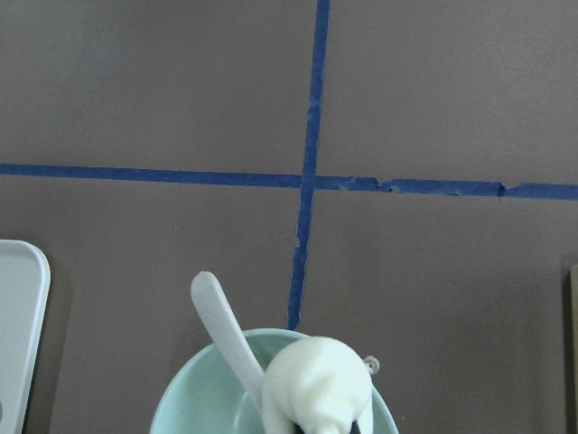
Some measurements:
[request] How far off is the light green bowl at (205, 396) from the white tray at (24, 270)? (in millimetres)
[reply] 198
